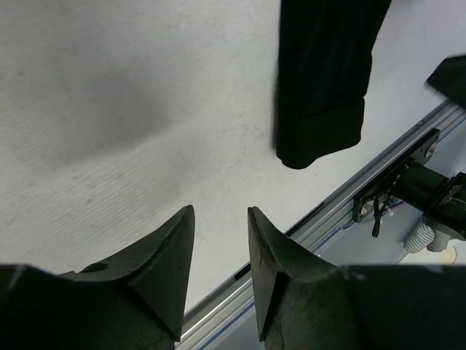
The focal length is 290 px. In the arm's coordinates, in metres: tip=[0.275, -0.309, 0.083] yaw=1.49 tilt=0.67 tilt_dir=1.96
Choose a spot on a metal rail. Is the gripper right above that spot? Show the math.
Metal rail: pixel (328, 211)
Going straight down, the gripper lands at: (168, 157)
Offset right in the picture ≈ 0.213 m
Offset up in the picture ≈ -0.158 m
Picture right, in the arm's axes = (cos(yaw), sin(yaw)) = (cos(1.49), sin(1.49)) = (0.081, 0.997)
Picture up, in the arm's axes = (-sin(yaw), cos(yaw)) = (-0.997, 0.081)
Move = offset right * picture right + offset up * picture up = 0.213 * (0.081, 0.997) + (-0.158) * (-0.997, 0.081) = (0.175, 0.200) m
New position = tip + move = (0.275, -0.309) + (0.175, 0.200) = (0.450, -0.109) m
Distance to move = sqrt(0.175^2 + 0.200^2) = 0.266 m
Lined up (within 0.02 m)? 0.266 >= 0.02, so no
